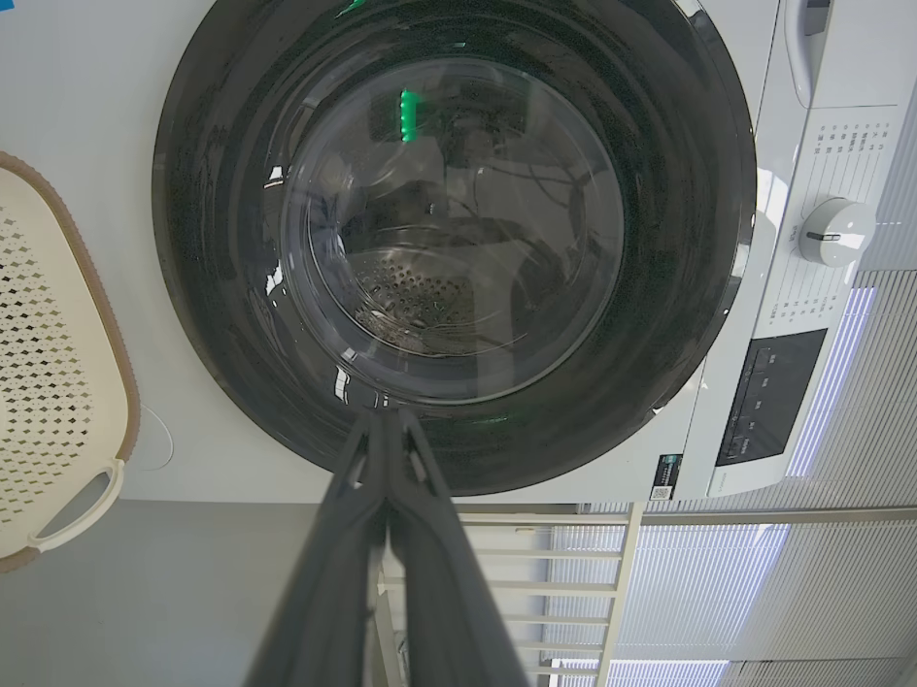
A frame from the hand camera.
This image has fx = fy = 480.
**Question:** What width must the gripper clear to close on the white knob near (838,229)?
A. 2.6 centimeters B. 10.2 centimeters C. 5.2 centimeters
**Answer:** C

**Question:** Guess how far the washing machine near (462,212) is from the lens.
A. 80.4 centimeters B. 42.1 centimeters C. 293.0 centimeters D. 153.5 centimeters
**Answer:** B

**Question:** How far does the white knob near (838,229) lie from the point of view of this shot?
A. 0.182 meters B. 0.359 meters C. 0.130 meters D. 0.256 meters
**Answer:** B

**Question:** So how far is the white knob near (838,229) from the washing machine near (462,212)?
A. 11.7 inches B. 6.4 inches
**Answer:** A

